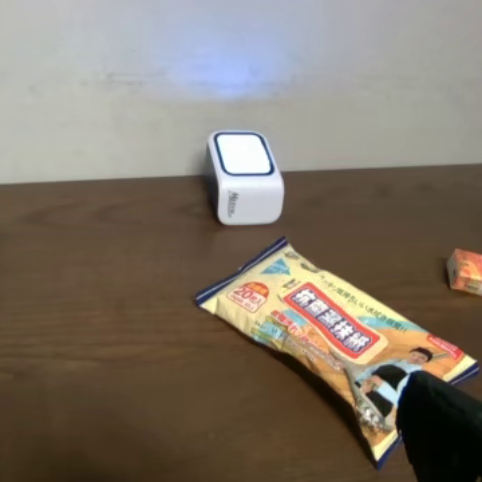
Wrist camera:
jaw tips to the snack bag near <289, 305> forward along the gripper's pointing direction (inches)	10.1
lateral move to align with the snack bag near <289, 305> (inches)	right: 3.6
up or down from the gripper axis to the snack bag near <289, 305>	down
